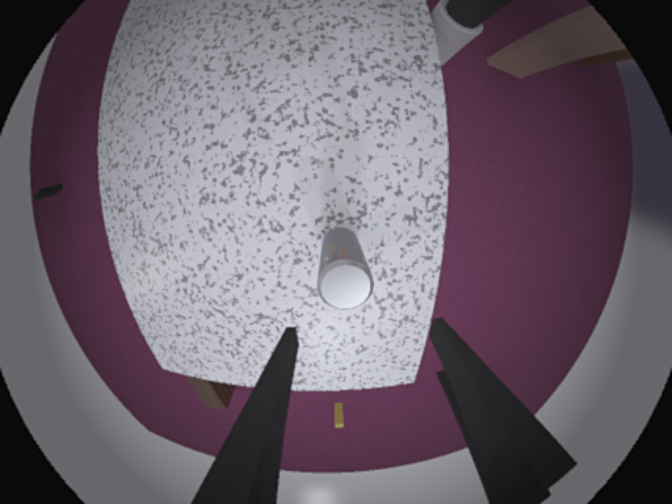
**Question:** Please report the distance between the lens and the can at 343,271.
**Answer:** 19 centimetres

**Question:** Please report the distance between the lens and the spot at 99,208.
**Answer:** 100 centimetres

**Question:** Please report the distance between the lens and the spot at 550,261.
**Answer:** 123 centimetres

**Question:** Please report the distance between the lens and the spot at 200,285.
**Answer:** 34 centimetres

